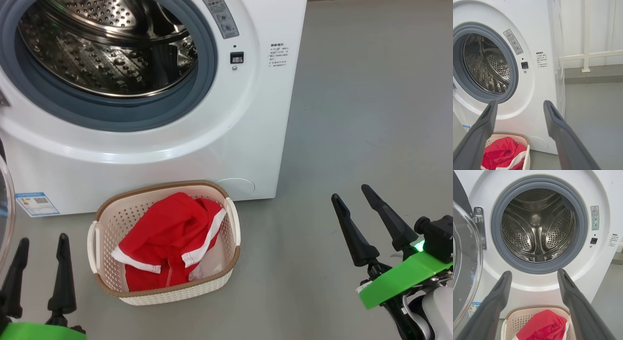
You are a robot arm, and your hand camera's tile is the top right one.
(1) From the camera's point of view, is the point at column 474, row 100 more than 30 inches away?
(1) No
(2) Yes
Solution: (1) No
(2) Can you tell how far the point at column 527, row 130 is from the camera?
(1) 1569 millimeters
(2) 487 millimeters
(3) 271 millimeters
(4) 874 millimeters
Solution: (2) 487 millimeters
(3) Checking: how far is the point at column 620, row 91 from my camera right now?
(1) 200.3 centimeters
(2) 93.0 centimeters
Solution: (2) 93.0 centimeters
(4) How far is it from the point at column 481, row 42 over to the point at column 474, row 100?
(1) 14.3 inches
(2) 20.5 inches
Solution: (1) 14.3 inches
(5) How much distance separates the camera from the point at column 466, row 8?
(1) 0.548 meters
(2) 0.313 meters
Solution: (2) 0.313 meters
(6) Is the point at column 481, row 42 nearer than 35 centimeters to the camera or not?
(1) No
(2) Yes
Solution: (1) No
